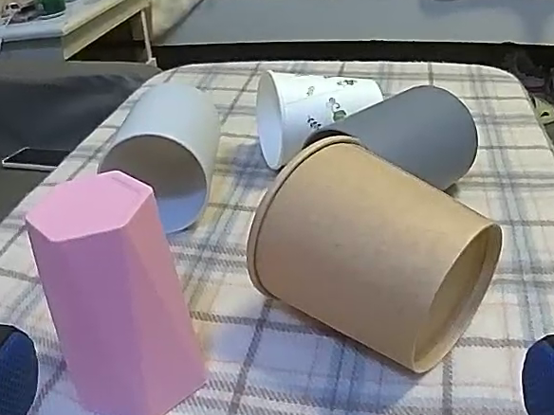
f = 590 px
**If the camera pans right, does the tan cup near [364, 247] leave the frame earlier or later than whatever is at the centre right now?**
Later.

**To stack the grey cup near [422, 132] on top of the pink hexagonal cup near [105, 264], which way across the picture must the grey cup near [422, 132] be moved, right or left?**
Left.

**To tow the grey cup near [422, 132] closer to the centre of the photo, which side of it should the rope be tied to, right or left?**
Left.

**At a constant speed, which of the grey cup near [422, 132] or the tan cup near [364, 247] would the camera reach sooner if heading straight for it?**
The tan cup.

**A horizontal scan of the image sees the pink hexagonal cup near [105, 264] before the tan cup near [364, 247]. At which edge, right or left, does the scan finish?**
Right.

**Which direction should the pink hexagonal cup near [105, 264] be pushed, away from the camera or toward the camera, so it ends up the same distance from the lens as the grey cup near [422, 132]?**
Away from the camera.

